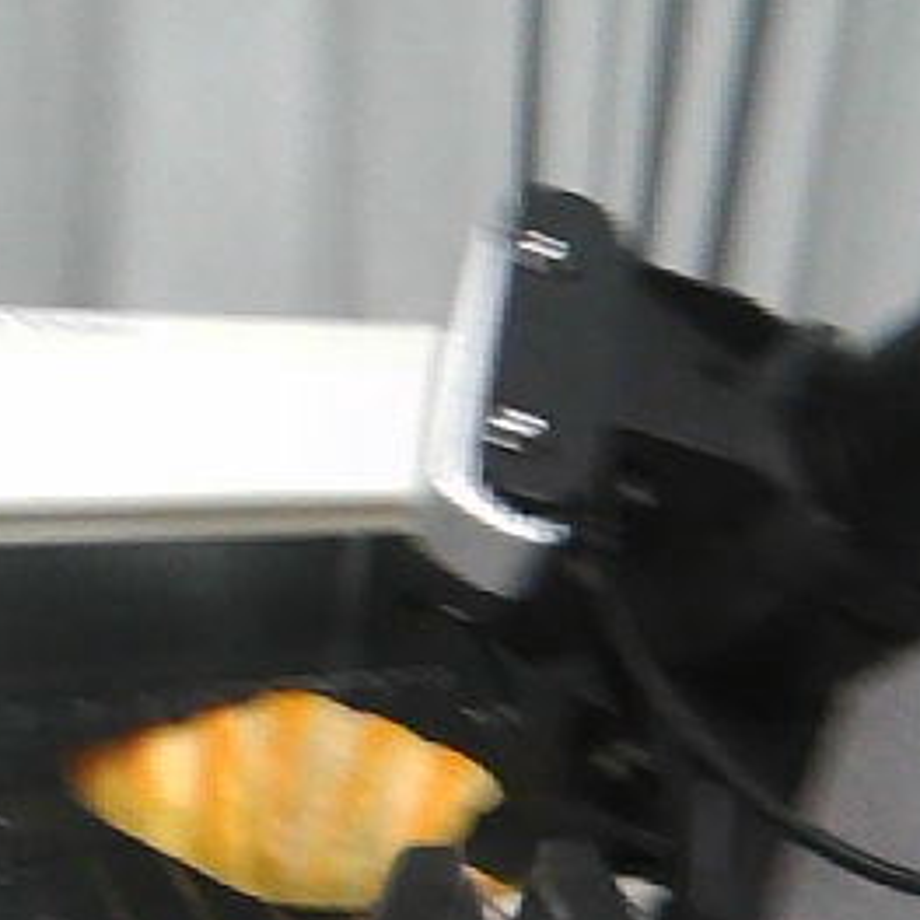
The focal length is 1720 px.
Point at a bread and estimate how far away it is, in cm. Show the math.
Position in the image: (288, 795)
Edge pixels: (233, 887), (323, 697)
Apparent size = sqrt((323 - 233)^2 + (887 - 697)^2) = 210 px
Actual size ≈ 6.2 cm
Depth = focal length * actual size / apparent size = 1720 * 6.2 / 210 = 50.8 cm
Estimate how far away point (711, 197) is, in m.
0.92
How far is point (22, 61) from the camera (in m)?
0.74
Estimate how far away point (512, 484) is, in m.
0.29
